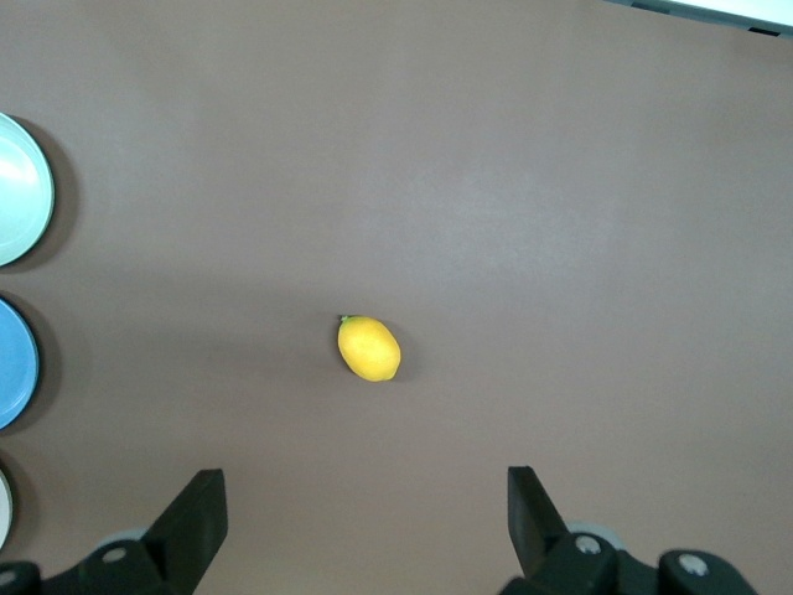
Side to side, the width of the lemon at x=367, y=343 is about 7.0cm.
